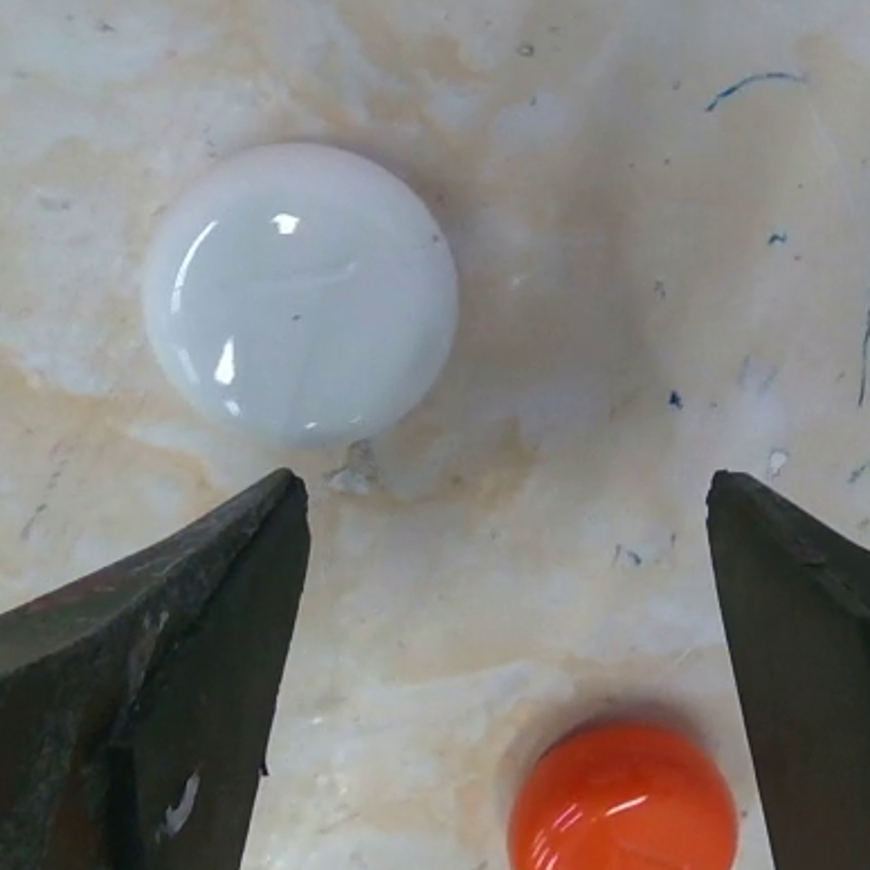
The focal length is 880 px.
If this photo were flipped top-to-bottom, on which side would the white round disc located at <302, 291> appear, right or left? left
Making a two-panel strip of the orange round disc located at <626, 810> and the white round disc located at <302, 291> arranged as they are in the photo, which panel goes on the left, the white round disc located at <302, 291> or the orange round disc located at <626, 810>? the white round disc
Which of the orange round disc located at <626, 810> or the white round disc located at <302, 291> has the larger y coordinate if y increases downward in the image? the orange round disc
